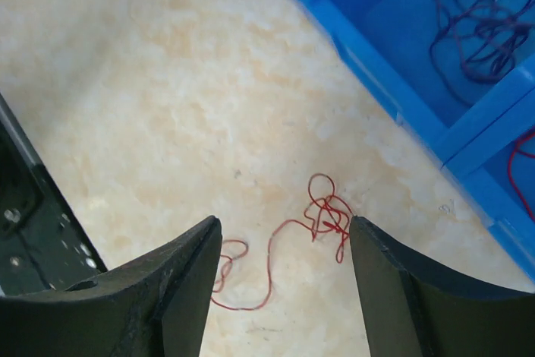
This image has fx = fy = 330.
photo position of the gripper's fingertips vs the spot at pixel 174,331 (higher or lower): Higher.
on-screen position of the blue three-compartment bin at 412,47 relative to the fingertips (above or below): Above.
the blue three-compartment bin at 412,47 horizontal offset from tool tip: Right 9.5 cm.
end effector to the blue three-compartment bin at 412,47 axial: 15.9 cm.
